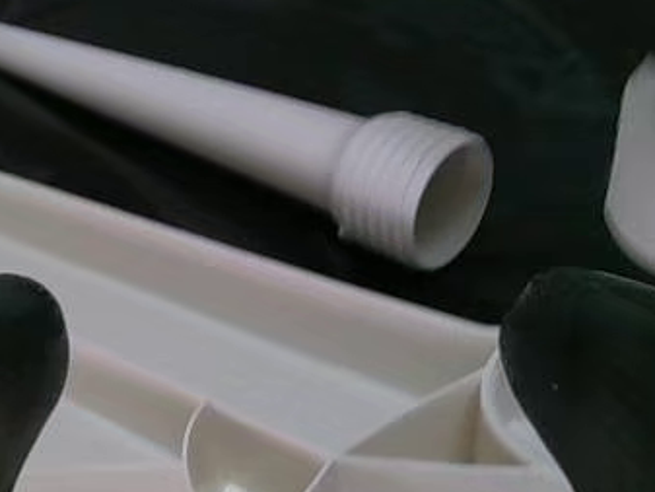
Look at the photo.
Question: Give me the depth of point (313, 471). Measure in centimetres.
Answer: 17.3 cm.

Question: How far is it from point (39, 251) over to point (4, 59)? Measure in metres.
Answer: 0.157 m.

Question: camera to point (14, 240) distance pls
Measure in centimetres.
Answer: 25.8 cm.

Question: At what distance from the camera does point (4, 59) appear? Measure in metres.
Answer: 0.366 m.

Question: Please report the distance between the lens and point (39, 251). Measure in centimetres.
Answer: 25.4 cm.

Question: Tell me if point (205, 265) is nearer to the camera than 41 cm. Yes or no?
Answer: Yes.

